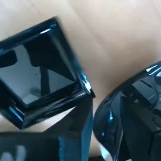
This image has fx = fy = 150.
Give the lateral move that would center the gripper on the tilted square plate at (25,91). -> Left: 5.6 centimetres
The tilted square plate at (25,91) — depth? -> 9.5 centimetres
